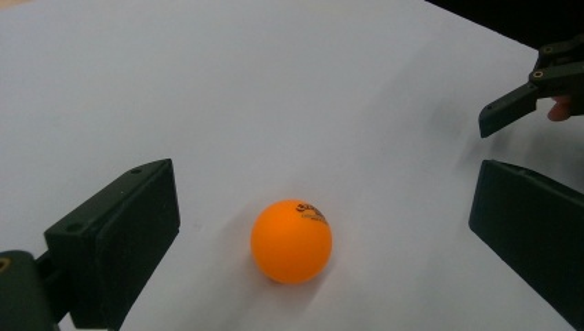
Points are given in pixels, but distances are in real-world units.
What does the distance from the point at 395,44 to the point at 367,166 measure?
0.17 meters

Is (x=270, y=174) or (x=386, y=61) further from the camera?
(x=386, y=61)

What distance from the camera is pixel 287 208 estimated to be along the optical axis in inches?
5.52

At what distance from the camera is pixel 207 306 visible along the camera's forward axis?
143 millimetres

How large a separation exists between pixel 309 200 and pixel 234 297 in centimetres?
7.0

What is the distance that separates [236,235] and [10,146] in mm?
144

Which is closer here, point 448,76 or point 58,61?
point 58,61

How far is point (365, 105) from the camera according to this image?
0.814 ft

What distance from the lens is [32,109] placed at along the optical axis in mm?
192

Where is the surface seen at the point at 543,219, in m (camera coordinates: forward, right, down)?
(0.072, 0.061, 0.013)

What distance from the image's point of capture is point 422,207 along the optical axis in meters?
0.20

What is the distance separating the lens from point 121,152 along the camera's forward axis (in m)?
0.18

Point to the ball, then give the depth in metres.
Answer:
(292,242), 0.134 metres

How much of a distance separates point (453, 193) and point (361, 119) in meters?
0.09

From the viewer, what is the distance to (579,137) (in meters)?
0.27

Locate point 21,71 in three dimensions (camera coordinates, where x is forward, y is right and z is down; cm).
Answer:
(20.9, -19.1, -6.7)

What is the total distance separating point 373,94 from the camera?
0.26m

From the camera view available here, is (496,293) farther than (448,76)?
No
